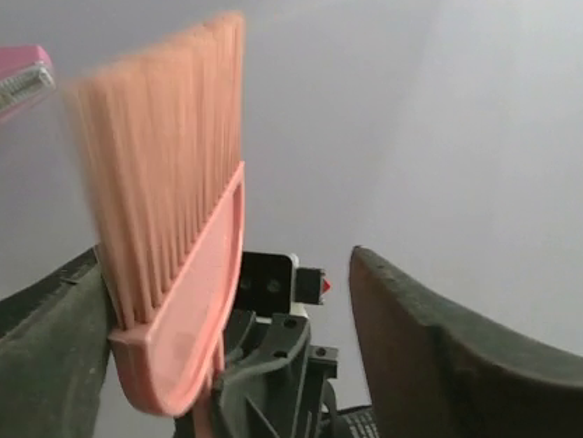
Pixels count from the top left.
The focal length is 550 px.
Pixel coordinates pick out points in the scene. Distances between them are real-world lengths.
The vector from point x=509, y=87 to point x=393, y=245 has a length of 25.2 cm.
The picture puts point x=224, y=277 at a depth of 21.9 cm.
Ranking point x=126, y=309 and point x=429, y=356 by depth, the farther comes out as point x=126, y=309.
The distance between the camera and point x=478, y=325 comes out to 9.6 cm.
